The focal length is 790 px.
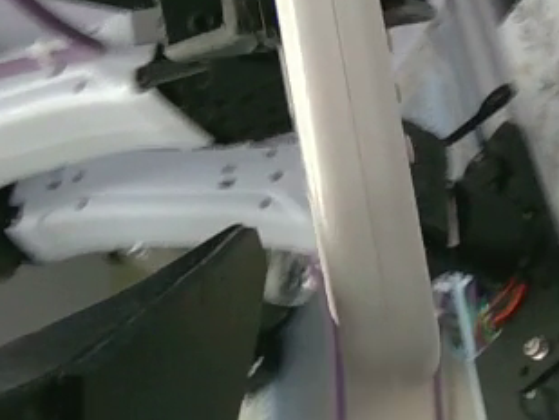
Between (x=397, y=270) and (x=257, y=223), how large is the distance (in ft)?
1.168

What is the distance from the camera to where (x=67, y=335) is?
0.099 m

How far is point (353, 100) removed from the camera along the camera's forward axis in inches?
4.76

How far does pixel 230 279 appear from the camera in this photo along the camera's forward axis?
0.134 meters

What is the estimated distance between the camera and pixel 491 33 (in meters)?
0.650

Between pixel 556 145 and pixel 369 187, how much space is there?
44.8 centimetres

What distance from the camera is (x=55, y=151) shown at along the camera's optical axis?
42.3 centimetres

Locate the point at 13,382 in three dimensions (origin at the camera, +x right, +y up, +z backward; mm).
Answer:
(-24, -16, -82)

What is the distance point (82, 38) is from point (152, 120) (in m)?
0.051

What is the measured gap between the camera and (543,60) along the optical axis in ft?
1.855

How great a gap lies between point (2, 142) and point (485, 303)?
1.073ft

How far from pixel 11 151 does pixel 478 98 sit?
374 mm

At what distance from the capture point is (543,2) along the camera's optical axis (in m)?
0.584

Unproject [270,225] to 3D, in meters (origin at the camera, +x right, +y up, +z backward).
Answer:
(-0.003, -0.008, -0.477)

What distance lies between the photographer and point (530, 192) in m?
0.531

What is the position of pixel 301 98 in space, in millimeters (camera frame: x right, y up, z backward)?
(4, 18, -124)

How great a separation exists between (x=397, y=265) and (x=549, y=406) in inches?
15.50

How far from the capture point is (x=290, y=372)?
86.3 centimetres
